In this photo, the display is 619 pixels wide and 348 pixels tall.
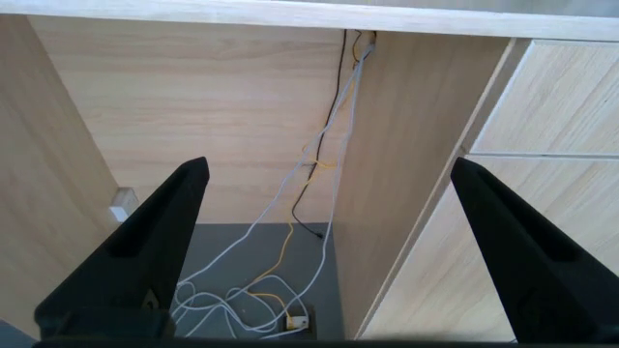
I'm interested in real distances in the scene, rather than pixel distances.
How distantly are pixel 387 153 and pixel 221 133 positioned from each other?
53.7cm

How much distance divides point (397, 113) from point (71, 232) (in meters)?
0.892

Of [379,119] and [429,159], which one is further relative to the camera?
[379,119]

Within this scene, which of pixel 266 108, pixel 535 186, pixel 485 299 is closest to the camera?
pixel 535 186

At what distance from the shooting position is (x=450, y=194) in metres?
0.421

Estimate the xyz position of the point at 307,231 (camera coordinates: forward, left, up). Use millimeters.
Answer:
(1240, 3, -199)

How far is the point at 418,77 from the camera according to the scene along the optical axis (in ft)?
1.617

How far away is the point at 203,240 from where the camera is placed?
1.199 m

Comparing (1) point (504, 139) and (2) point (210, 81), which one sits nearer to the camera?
(1) point (504, 139)

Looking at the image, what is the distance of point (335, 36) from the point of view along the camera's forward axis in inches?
29.85

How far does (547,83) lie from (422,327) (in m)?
0.661

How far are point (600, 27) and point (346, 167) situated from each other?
75.3cm

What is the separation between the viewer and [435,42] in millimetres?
437

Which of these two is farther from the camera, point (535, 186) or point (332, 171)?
point (332, 171)

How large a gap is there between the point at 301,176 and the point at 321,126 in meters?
0.221

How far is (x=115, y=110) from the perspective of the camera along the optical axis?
881 mm

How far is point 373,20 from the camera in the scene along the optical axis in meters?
0.250

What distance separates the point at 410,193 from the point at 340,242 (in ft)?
1.990

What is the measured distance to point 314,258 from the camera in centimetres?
117.6

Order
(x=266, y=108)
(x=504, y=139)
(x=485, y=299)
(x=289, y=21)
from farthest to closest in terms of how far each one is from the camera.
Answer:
1. (x=266, y=108)
2. (x=485, y=299)
3. (x=504, y=139)
4. (x=289, y=21)

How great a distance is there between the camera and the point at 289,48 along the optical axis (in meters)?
0.778

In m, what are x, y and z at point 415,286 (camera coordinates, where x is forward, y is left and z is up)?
(0.615, -0.209, -0.206)

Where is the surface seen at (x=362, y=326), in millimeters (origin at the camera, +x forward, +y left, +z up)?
(813, -140, -374)
